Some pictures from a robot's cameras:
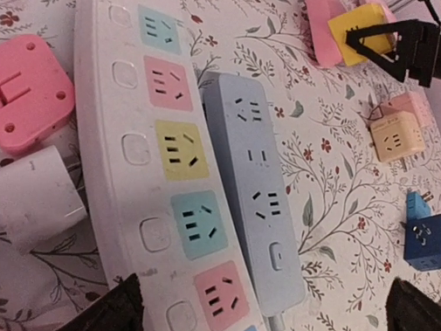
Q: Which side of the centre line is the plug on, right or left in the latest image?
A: left
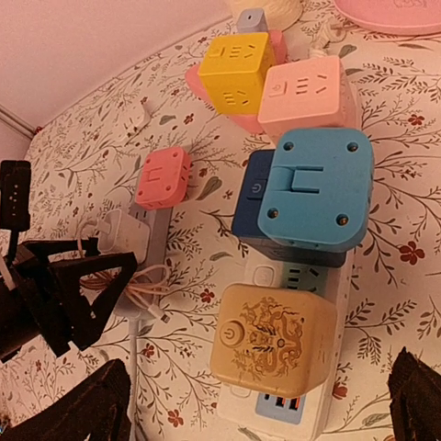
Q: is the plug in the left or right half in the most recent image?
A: right
